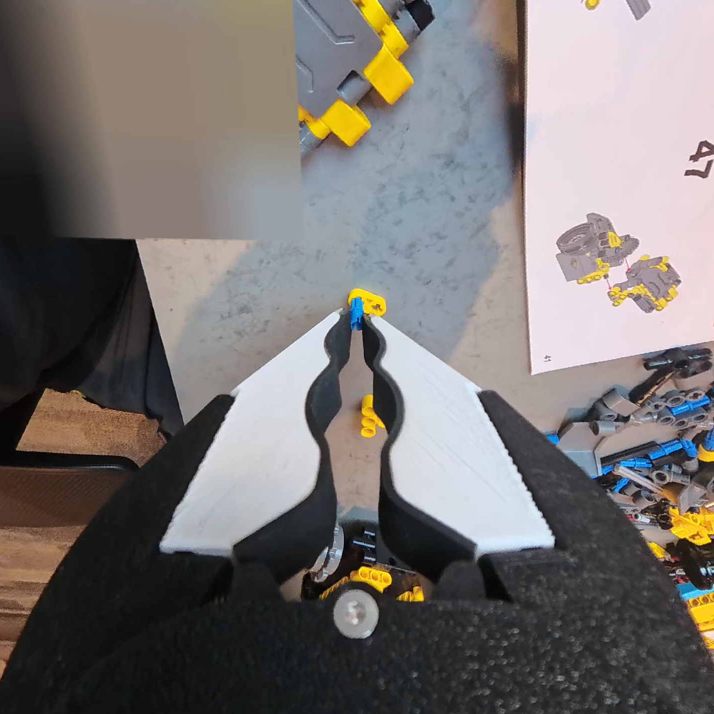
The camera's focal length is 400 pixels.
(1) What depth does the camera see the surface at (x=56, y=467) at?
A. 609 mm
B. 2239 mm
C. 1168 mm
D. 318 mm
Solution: D
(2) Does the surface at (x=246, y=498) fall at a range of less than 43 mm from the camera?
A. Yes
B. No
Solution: B
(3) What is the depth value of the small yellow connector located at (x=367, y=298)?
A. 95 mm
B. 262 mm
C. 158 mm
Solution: C
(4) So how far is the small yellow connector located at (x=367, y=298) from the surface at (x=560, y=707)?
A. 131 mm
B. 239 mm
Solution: A
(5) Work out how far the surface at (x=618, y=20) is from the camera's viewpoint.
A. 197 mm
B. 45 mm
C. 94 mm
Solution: C
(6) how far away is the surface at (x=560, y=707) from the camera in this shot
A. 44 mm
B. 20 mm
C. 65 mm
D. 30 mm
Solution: A
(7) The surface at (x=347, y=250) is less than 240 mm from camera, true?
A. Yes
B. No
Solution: A
